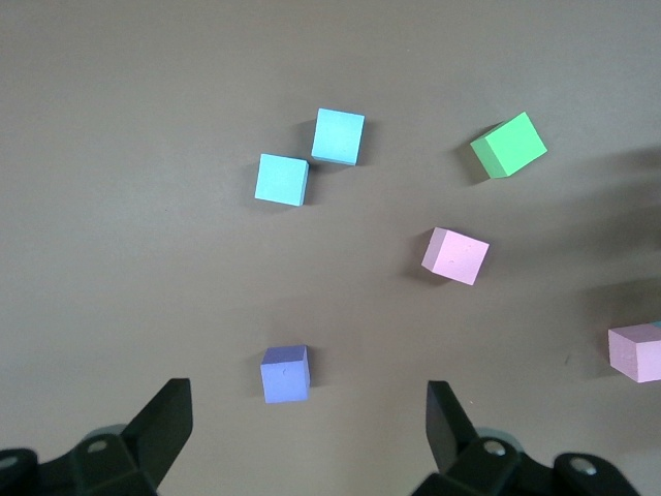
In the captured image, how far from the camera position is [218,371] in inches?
24.56

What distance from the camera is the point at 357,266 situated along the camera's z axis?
600 mm

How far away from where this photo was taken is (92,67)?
22.19 inches

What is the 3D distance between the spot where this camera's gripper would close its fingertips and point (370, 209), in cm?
44.7

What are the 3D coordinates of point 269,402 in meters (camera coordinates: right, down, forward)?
(-0.092, 0.213, 0.568)

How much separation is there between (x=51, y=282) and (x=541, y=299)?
2.454 ft

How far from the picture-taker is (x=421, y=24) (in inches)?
21.77

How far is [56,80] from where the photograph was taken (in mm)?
566

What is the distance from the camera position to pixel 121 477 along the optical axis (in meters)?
0.086

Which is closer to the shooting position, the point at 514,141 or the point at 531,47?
the point at 514,141

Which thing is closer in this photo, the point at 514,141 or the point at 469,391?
the point at 514,141

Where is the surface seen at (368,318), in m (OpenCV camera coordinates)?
(0.052, 0.101, 0.611)

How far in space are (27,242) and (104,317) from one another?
160 mm

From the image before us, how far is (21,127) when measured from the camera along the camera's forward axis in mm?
575

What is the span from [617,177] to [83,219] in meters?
0.791

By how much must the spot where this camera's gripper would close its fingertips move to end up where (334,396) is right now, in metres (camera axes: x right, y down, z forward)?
(0.011, 0.164, 0.464)

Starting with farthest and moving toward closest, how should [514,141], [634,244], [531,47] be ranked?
[634,244] > [531,47] > [514,141]

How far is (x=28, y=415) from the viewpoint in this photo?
0.635 meters

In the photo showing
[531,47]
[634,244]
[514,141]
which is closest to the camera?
[514,141]

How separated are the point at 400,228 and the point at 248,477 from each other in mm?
471

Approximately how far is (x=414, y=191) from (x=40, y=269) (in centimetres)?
57.5

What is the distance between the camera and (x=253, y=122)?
0.573 meters

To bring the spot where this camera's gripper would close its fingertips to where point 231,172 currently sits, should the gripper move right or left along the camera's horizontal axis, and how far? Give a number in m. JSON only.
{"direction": "left", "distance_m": 0.138}

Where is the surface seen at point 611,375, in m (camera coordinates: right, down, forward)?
(0.436, 0.193, 0.621)

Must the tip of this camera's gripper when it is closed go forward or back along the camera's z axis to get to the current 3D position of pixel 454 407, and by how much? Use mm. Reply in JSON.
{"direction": "back", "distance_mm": 37}

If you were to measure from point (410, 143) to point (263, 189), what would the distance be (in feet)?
0.725

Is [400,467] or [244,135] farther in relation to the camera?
[400,467]
